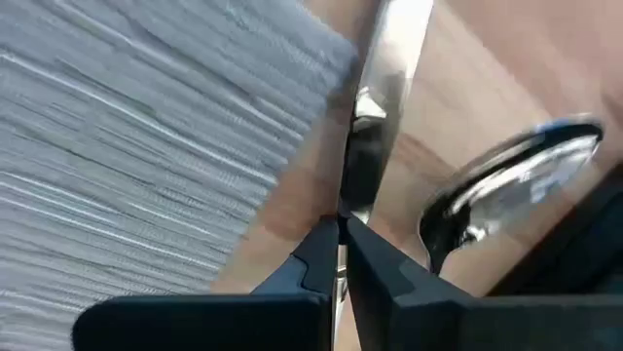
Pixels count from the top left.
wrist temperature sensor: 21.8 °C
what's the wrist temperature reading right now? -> 21.8 °c
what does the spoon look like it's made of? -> it looks like shiny metal.
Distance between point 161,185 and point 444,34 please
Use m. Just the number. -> 0.101
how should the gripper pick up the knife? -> grip it firmly by the handle
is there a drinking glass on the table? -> no, there's no drinking glass in view.
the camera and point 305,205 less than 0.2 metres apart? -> yes
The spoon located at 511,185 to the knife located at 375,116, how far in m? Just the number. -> 0.065
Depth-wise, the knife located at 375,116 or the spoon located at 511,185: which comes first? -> knife
